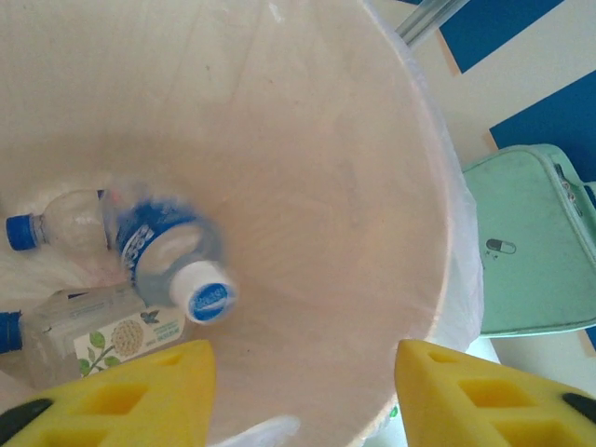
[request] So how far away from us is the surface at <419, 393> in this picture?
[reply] 76 mm
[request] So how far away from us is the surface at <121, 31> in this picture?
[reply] 231 mm
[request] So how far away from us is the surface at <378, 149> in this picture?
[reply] 223 mm
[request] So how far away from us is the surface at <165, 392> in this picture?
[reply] 67 mm
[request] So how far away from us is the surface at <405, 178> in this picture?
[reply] 209 mm
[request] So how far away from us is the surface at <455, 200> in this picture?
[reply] 183 mm
